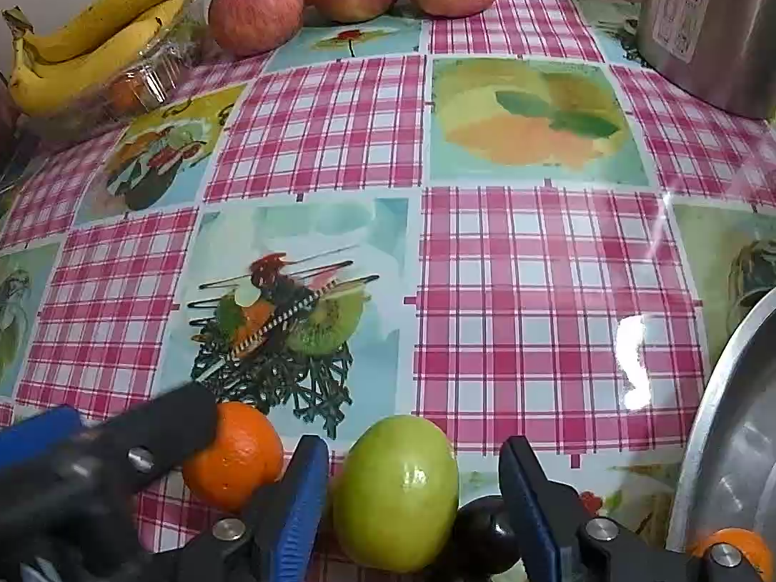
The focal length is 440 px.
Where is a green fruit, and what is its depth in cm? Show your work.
Position in the image: (397, 486)
Opposite edges: (338, 479), (457, 505)
Apparent size = sqrt((457 - 338)^2 + (505 - 479)^2) = 122 px
Physical size: about 3.6 cm
Depth = focal length * physical size / apparent size = 440 * 3.6 / 122 = 13.0 cm
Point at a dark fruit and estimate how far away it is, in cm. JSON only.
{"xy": [484, 544], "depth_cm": 12.4}
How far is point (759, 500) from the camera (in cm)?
12.8
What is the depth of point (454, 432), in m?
0.158
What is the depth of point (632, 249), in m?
0.178
